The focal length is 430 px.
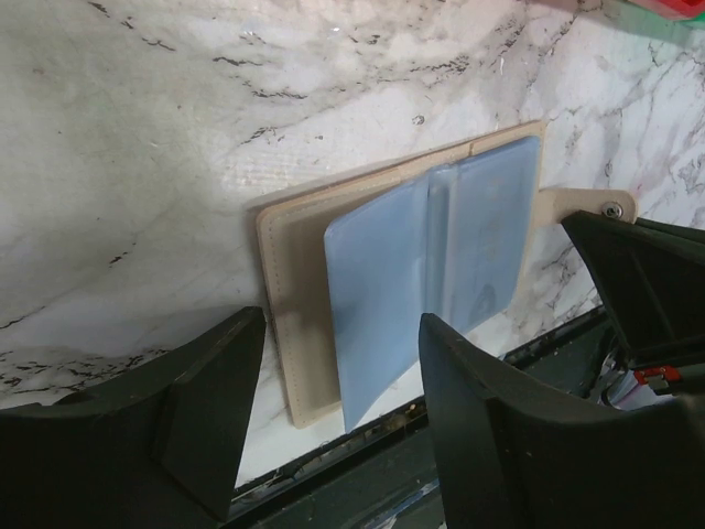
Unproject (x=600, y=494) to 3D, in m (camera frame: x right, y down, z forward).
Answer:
(0.021, 0.019, 0.037)

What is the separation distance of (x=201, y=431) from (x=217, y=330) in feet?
0.129

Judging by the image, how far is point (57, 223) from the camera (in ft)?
0.343

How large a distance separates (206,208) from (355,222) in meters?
0.048

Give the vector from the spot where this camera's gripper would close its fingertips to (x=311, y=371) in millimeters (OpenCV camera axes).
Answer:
(-12, 24, 31)

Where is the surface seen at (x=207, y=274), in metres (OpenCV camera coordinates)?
(-0.046, 0.002, 0.135)

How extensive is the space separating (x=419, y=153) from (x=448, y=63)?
3.5 cm

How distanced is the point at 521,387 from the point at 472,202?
12.0 cm

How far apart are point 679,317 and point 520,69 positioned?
14.0 cm

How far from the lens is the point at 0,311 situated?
0.104 metres

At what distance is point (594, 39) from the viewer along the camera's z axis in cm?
21.6

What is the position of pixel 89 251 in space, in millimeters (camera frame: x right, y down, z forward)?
(-69, -5, 111)

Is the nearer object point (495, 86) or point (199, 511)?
point (199, 511)

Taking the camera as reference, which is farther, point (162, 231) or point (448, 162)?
point (448, 162)

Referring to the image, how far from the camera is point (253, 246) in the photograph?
0.462 feet

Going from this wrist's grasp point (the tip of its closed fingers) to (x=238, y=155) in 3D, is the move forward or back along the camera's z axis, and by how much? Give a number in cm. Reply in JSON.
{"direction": "back", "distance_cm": 2.3}

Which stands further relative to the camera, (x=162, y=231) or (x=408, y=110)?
(x=408, y=110)

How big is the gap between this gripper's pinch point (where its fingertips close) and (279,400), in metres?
0.051

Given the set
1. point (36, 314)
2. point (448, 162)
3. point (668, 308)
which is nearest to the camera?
point (36, 314)

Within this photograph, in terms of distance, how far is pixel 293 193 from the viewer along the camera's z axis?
0.143m

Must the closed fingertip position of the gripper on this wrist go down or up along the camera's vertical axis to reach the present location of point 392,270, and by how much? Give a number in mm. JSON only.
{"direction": "up", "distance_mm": 18}

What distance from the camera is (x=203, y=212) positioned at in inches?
4.97

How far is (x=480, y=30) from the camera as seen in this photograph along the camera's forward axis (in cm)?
16.6

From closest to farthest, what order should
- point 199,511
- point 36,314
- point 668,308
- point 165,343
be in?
point 199,511 < point 36,314 < point 165,343 < point 668,308

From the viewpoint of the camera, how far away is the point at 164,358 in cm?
9.9

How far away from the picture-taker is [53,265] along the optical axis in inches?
4.23
